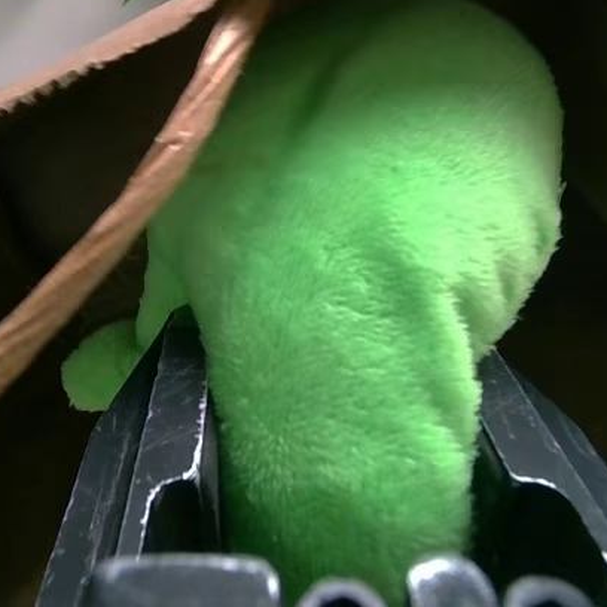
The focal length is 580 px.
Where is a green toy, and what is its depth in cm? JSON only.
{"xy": [366, 235], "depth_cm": 6.2}
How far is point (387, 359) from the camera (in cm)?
5.9
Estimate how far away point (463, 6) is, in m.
0.074
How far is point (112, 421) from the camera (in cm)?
6.3
